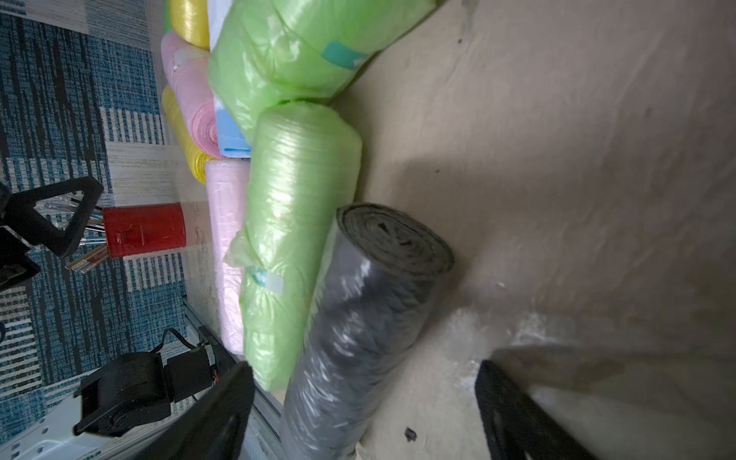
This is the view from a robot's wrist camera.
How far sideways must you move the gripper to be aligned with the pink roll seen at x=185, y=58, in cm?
left by 14.6
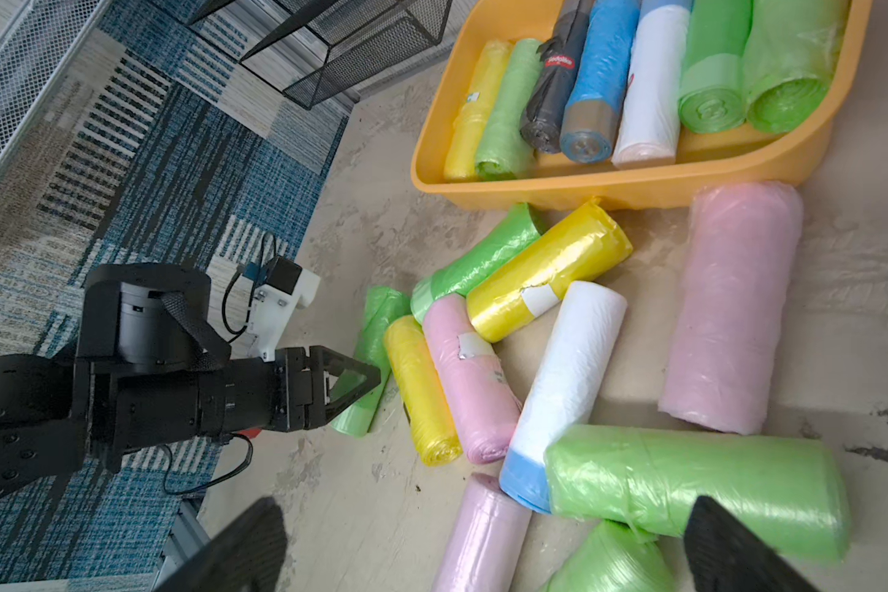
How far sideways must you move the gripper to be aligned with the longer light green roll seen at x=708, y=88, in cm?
right by 14.8
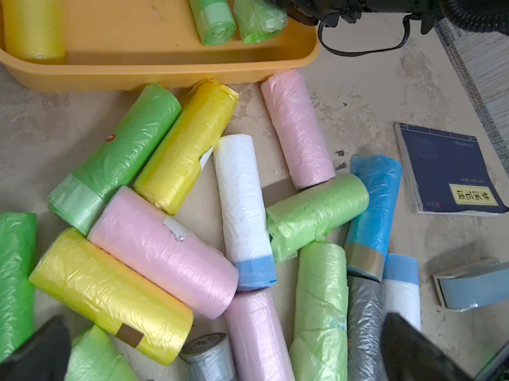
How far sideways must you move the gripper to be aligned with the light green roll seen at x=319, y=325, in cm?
right by 8.8
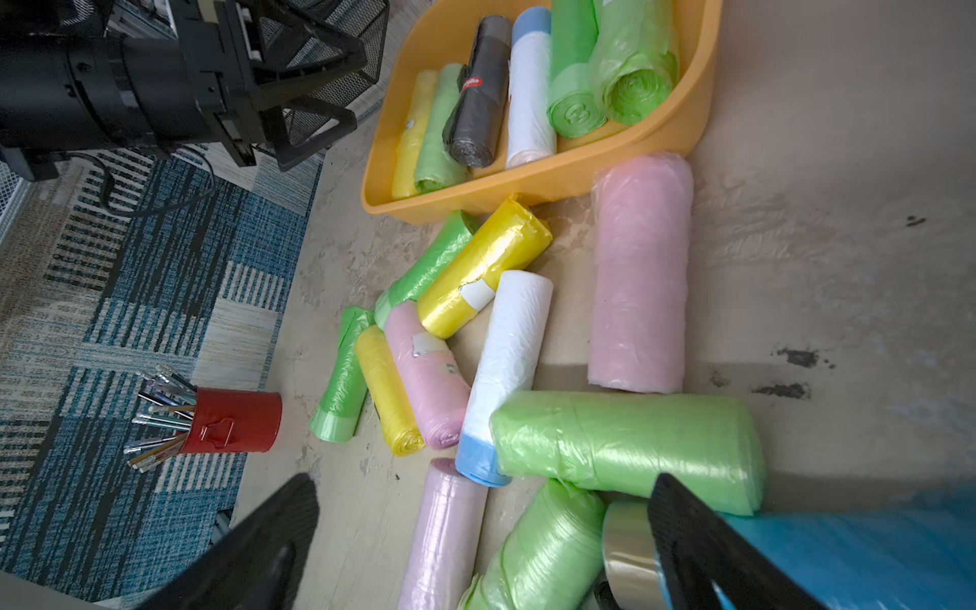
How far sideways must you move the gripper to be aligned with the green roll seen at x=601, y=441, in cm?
right by 6.3
